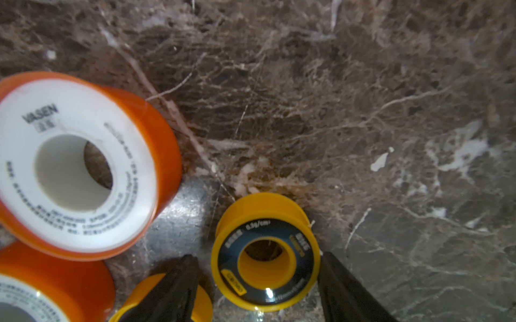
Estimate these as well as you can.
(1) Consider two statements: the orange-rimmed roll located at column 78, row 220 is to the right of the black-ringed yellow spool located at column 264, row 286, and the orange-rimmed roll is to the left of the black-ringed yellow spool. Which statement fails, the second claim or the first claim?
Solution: The first claim.
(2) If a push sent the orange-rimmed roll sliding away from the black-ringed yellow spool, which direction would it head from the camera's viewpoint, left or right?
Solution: Left.
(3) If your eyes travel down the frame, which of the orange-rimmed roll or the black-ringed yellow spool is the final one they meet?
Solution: The black-ringed yellow spool.
